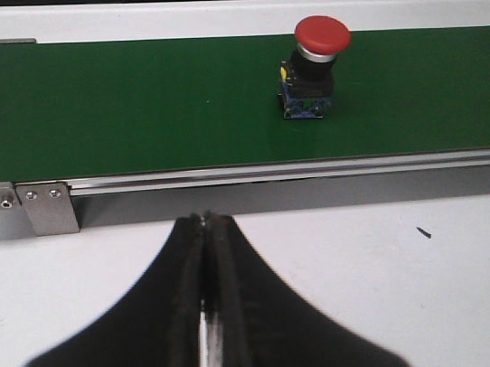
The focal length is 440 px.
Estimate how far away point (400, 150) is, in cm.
33.7
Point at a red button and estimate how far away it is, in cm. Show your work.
Location: (324, 35)
Edge pixels: (295, 35), (350, 35)
Size in pixels = 350 - 295 = 55 px
Physical size ≈ 3.8 cm
Depth = focal length · physical size / size in pixels = 440 · 3.8 / 55 = 30.4 cm
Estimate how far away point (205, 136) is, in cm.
33.6
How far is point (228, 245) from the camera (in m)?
0.095
